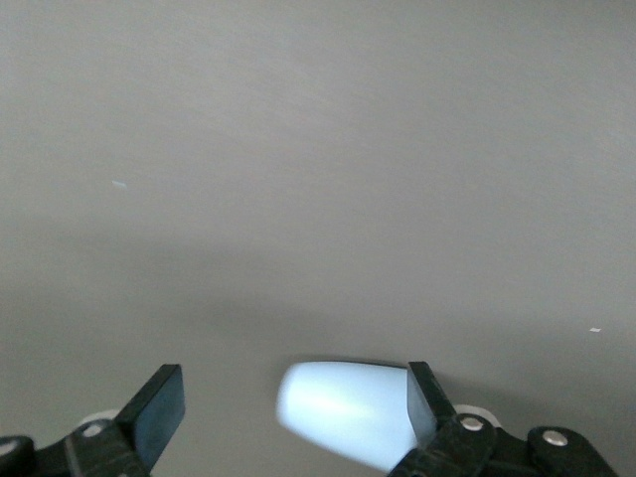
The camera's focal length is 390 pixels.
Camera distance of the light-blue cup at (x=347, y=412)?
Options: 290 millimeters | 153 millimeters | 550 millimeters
290 millimeters

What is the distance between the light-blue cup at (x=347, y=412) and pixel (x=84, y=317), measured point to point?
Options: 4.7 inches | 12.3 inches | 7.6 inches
12.3 inches

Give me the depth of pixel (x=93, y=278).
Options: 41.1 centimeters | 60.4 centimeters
41.1 centimeters

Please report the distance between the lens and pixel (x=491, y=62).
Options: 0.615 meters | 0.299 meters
0.299 meters

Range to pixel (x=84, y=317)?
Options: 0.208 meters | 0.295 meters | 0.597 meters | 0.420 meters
0.420 meters

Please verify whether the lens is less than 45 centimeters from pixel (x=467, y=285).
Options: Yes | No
Yes

